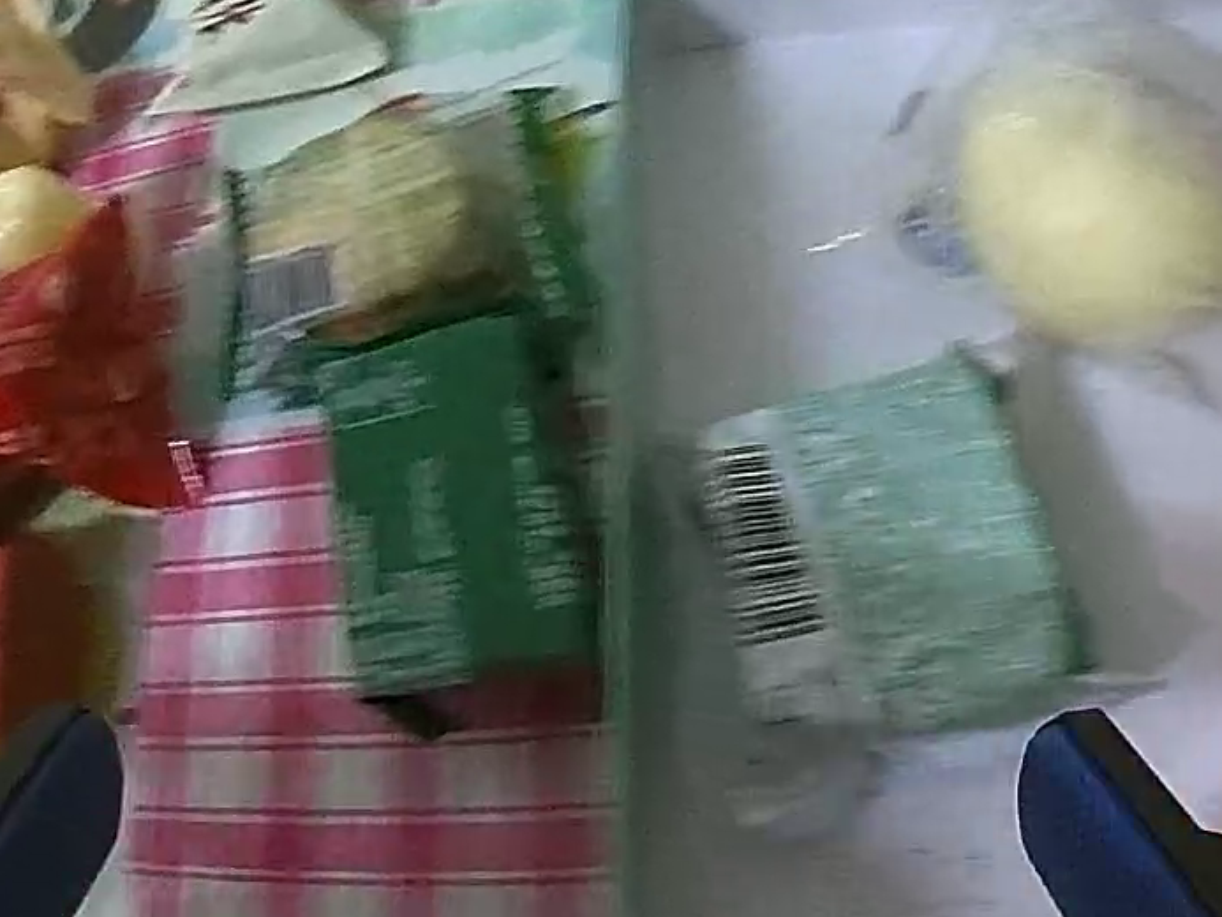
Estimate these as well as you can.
### After rotating the photo 90 degrees clockwise, is the green packet seen at column 464, row 517 lower or higher than the mint-green packet seen at column 898, row 581?
higher

### After releasing the round cracker pack, which way in the camera image should the wrist move to get to the mint-green packet seen at column 898, row 581, left or right?
right

### Would the round cracker pack be in the half of this photo touching the neighbouring image if the neighbour went on the right?
no

